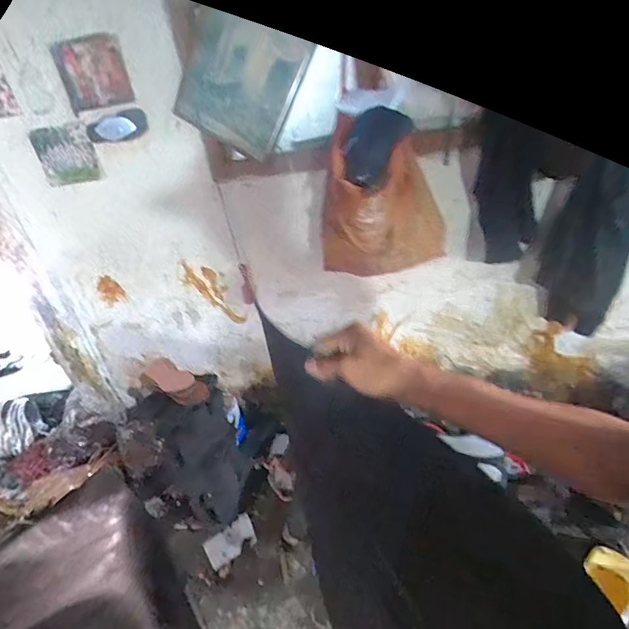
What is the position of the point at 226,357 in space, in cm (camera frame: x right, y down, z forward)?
(-39.5, 19.4, 181.7)

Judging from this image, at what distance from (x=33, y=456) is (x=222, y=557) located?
1203 millimetres

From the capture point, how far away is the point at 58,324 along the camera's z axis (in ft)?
6.264

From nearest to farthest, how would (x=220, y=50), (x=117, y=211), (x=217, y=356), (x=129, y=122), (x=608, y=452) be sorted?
(x=608, y=452) < (x=220, y=50) < (x=129, y=122) < (x=117, y=211) < (x=217, y=356)

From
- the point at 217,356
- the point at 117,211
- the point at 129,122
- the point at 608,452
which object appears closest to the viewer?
the point at 608,452

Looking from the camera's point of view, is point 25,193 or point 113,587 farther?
point 25,193

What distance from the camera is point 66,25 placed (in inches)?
50.94

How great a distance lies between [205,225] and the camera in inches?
59.20

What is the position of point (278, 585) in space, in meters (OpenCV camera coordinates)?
(-0.119, 0.899, 1.335)

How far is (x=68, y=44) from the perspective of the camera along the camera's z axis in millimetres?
1321

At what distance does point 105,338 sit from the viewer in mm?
1918

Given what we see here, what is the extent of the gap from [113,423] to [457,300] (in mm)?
1685

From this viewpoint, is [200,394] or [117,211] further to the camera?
[117,211]

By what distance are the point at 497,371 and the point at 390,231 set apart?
79.4 cm

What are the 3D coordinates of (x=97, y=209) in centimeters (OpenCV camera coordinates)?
(-86.4, -42.0, 160.6)

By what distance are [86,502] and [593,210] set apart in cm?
209.7

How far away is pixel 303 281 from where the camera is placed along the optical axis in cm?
147.3

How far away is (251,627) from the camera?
125.8 cm

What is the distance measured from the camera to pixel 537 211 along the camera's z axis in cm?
110.6

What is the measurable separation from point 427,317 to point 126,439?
1509 millimetres

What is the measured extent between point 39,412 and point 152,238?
1.238m

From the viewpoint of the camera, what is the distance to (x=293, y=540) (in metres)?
1.408

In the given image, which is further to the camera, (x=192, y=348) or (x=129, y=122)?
(x=192, y=348)
